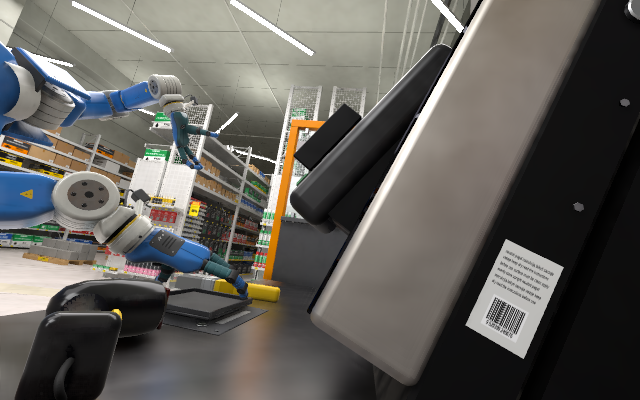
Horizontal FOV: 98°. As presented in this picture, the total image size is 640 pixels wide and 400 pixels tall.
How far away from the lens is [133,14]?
7.130 metres

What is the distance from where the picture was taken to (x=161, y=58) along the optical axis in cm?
874.0

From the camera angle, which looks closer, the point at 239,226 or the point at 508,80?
the point at 508,80

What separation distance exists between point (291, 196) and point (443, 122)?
117 millimetres

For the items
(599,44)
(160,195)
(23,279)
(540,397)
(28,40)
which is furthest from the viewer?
(28,40)

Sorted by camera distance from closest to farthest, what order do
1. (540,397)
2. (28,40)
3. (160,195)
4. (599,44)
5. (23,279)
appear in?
(540,397)
(599,44)
(23,279)
(160,195)
(28,40)

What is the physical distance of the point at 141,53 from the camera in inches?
340.27

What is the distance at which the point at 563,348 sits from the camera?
14.0 cm

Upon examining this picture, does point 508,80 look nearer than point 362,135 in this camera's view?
Yes

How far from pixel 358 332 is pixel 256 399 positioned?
0.431 ft

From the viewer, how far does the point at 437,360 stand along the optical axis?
0.145 m

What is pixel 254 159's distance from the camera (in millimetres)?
17265

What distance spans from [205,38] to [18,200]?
352.88 inches

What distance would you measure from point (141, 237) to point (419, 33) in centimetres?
703.6

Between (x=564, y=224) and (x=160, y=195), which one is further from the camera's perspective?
(x=160, y=195)

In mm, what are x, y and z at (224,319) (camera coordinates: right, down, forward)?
(-149, 186, 431)

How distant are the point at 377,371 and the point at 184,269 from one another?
0.315m

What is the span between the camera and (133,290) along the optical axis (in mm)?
300

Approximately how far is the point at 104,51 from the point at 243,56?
186.14 inches

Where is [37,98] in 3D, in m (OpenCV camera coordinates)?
(-0.650, -0.234, 0.636)

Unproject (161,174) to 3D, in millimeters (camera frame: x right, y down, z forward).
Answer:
(-3433, -552, 5992)

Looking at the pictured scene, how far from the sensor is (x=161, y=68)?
9.266 m

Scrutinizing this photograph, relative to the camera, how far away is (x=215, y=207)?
25.431 feet
